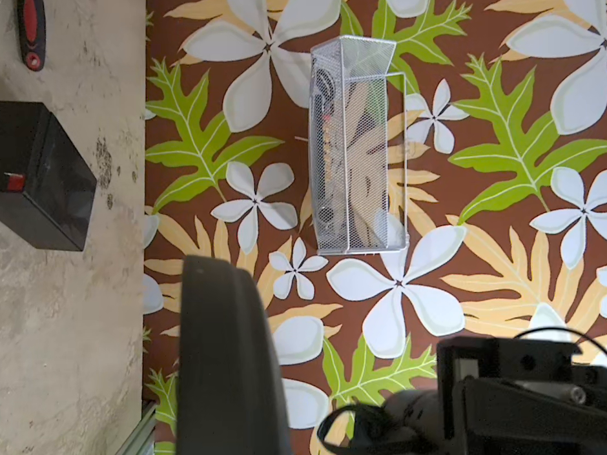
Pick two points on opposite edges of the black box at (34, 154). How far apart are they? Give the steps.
Real span ~ 9.6 cm
Opposite edges: (18, 235), (44, 105)
Span in pixels = sqrt((44 - 18)**2 + (235 - 105)**2) = 133 px
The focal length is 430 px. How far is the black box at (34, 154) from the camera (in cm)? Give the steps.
Distance from the camera = focal length * real span / span in pixels = 430 * 9.6 / 133 = 31.0 cm
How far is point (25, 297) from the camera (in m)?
0.380
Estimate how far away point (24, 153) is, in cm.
30.0
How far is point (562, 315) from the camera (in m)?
0.685
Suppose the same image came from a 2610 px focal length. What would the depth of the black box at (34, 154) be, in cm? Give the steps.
Distance from the camera = focal length * real span / span in pixels = 2610 * 9.6 / 133 = 188.4 cm
